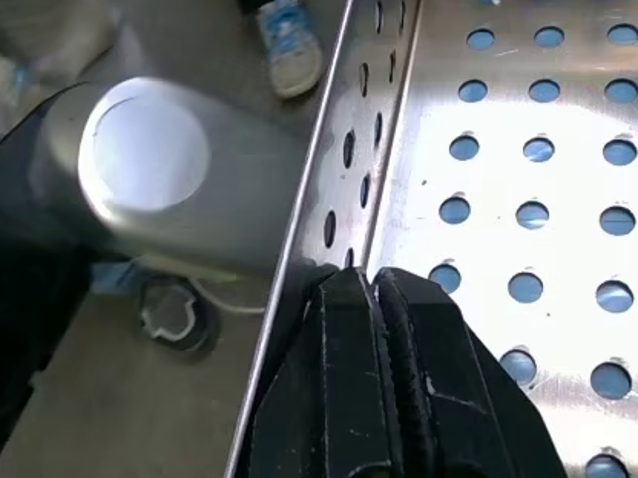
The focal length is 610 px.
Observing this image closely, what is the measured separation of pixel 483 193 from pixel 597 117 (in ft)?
0.112

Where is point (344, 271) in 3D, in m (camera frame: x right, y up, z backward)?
(0.004, -0.005, -0.092)

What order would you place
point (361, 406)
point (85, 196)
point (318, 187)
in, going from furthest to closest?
point (85, 196)
point (318, 187)
point (361, 406)

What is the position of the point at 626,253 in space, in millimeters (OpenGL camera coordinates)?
(68, -3, -134)

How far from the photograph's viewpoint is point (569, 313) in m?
0.131

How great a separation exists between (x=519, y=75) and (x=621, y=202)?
4.3 centimetres

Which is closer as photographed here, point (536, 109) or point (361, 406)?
point (361, 406)

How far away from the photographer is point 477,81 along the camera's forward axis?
161 mm

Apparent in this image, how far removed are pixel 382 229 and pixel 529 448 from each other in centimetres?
8.7

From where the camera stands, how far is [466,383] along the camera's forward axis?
0.070m

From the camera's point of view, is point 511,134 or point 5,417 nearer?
point 511,134

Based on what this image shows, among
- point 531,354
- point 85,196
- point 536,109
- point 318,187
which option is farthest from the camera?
point 85,196

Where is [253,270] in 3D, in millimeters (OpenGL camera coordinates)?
(-35, -17, -321)

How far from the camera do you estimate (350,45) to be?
0.107 m

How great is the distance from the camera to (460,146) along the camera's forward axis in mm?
154

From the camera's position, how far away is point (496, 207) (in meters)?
0.144

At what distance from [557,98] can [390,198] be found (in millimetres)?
50

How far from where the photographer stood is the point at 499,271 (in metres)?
0.137

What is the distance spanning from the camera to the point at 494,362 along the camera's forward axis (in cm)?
7.4

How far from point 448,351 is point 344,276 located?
0.022 meters

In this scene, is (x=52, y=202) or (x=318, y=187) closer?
(x=318, y=187)

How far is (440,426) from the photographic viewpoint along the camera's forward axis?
6.4cm

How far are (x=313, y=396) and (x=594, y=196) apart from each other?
10.0cm
